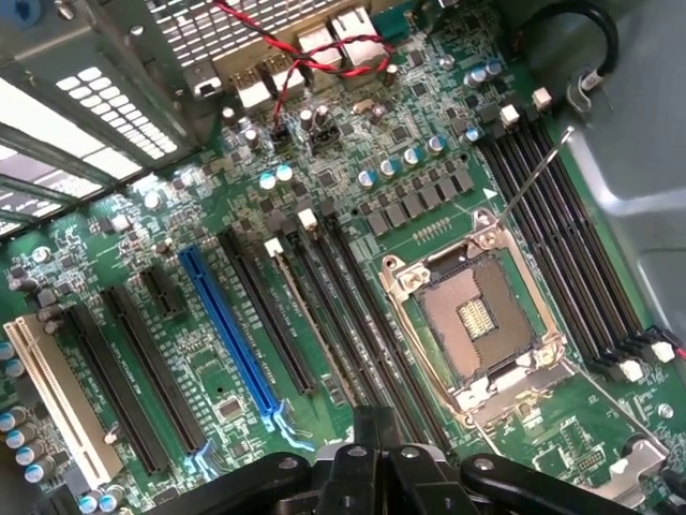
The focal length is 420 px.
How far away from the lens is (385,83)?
222 millimetres

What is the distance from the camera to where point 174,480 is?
0.210m

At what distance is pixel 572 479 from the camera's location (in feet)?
0.760

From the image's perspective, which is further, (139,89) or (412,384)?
(412,384)

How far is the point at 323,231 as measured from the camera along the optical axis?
21.9 centimetres

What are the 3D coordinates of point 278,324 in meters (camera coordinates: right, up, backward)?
(-0.031, -0.030, -0.208)

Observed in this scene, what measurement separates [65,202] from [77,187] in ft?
0.044

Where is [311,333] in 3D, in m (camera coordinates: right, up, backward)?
(-0.016, -0.036, -0.216)

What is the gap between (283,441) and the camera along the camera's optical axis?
21.6 cm

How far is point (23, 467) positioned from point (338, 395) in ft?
0.514

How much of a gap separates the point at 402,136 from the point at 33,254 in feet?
0.636

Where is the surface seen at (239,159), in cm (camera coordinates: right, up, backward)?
(-5.2, 5.3, -21.6)

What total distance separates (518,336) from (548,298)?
28 millimetres

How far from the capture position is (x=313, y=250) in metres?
0.219

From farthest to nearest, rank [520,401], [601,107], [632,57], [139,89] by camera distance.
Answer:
[520,401] → [601,107] → [632,57] → [139,89]

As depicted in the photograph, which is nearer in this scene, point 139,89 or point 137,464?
point 139,89

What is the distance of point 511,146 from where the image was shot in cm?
22.6

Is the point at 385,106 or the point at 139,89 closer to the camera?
the point at 139,89

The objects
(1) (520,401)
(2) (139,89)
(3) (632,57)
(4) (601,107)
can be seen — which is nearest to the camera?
(2) (139,89)

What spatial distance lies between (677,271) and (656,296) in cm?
2.5

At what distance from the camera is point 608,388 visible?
235 mm

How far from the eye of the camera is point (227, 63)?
0.187 m

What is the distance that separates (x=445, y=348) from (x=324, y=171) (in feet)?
0.371
